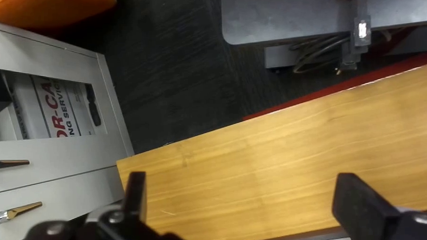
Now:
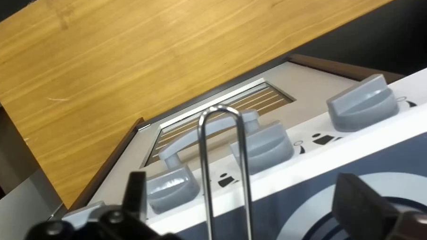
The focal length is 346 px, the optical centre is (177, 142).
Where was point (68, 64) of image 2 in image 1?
[181, 190]
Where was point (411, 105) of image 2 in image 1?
out of view
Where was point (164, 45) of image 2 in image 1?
[254, 194]
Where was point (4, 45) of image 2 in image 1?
[141, 167]
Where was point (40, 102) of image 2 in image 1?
[155, 211]
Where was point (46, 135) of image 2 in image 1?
hidden
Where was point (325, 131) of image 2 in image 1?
out of view
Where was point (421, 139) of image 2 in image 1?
out of view
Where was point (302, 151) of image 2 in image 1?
out of view
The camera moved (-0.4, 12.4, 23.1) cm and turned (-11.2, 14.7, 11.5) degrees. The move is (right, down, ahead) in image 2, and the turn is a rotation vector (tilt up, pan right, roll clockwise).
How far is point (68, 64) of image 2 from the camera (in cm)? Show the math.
Match in image 1: (181, 190)
Lens distortion: small
Without the rotation = (181, 190) rotated by (11.2, -14.7, -11.5) degrees = (94, 130)
Disparity in y = 130 − 64 = 66 px
Pixels from centre = 130 − 142 = -12 px
Depth = (focal length × move down − pixels from centre × move ahead) / disparity = (346 × 12.4 − (-12) × 23.1) / 66 = (4290.4 − (-277.2)) / 66 = 4567.6 / 66 = 69.2 cm
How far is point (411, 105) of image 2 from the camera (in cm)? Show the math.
Match in image 1: out of view, so can't triangulate
Depth by eye ≈ 21.3 cm
